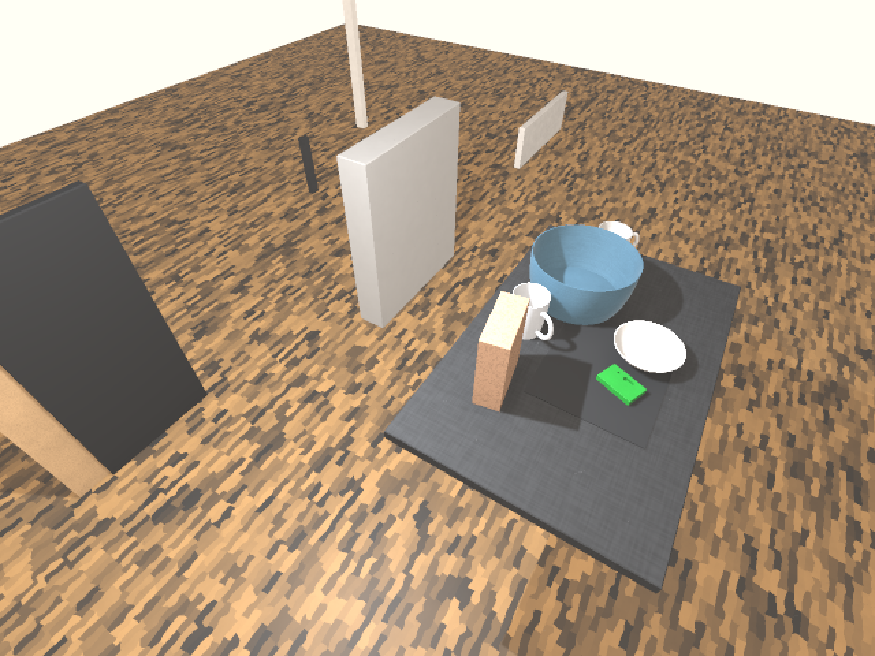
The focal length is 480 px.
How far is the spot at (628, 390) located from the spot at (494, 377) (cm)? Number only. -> 29
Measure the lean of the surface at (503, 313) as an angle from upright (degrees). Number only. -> 90
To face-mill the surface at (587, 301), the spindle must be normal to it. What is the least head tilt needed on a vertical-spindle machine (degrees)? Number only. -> 86
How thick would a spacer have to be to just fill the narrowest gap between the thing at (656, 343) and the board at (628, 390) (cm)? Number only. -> 2
